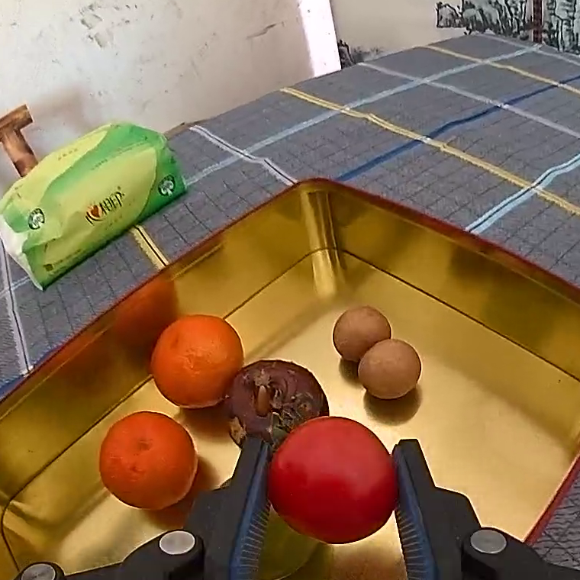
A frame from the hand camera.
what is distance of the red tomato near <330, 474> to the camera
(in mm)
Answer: Measured from the camera, the red tomato near <330, 474> is 99 millimetres away.
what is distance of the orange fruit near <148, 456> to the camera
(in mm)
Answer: Measured from the camera, the orange fruit near <148, 456> is 158 millimetres away.
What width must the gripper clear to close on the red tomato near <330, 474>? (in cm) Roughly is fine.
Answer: To grasp the red tomato near <330, 474>, the gripper must open about 3 centimetres.
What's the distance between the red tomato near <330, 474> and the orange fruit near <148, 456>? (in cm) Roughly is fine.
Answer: Taking depth into account, the red tomato near <330, 474> and the orange fruit near <148, 456> are 9 centimetres apart.
